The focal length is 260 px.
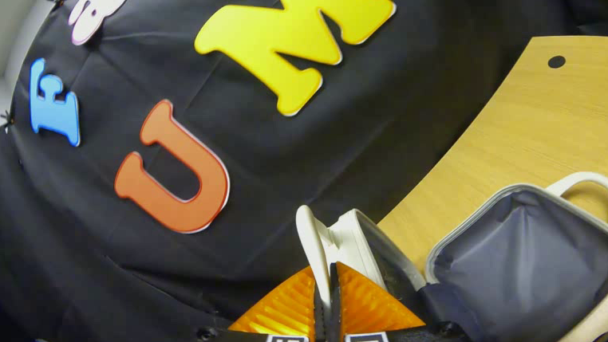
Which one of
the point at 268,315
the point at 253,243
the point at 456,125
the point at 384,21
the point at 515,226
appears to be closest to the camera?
the point at 268,315

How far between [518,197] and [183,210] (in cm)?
68.2

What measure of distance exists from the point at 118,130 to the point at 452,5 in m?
0.868

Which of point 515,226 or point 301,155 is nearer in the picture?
point 515,226

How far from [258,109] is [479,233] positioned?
1.523 ft

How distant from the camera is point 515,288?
0.214 m

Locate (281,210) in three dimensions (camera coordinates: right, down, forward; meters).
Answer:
(-0.052, 0.100, 0.567)

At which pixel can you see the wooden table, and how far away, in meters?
(538, 120), 0.339 meters

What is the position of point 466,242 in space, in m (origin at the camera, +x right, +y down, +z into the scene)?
(0.239, 0.127, 0.314)

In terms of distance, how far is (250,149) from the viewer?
1.692 feet

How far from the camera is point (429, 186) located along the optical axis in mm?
523

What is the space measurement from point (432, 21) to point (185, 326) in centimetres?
111.8

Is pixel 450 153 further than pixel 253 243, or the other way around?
pixel 253 243

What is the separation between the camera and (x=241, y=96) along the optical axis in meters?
0.475

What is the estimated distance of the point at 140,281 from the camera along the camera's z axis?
58.1 cm

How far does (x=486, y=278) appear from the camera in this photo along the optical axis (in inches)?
10.32

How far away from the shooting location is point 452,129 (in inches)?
20.22

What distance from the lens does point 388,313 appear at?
0.083 meters
